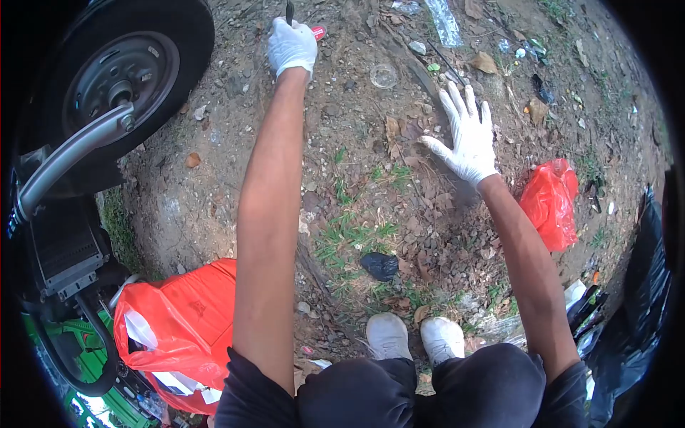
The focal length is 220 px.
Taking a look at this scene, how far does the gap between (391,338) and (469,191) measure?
427 mm

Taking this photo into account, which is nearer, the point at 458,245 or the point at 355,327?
the point at 458,245

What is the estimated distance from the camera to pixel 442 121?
366 millimetres

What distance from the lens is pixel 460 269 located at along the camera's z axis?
459mm

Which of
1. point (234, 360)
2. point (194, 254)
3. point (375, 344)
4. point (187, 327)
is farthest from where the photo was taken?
point (194, 254)

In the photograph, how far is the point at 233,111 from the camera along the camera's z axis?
430 mm

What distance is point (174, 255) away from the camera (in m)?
0.710

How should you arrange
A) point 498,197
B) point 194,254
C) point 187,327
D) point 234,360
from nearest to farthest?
point 234,360 < point 498,197 < point 187,327 < point 194,254

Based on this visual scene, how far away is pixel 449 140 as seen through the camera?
0.374 m

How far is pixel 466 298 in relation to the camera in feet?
1.540

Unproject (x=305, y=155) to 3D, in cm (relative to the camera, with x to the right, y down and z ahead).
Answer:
(-8.4, -13.5, 44.3)

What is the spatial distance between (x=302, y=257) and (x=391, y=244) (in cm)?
21.1

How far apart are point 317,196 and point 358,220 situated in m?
0.102

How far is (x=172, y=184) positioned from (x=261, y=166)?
57.2 centimetres

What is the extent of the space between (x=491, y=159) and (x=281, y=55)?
41.7cm

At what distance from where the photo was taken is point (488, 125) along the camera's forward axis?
1.092ft

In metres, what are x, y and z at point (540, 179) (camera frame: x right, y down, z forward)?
(0.413, -0.086, 0.321)

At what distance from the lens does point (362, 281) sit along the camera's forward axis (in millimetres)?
516

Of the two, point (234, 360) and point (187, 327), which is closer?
point (234, 360)

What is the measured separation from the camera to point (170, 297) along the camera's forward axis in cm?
34.7

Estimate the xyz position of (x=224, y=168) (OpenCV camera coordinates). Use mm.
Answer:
(-315, -134, 493)

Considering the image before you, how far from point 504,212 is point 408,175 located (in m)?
0.202
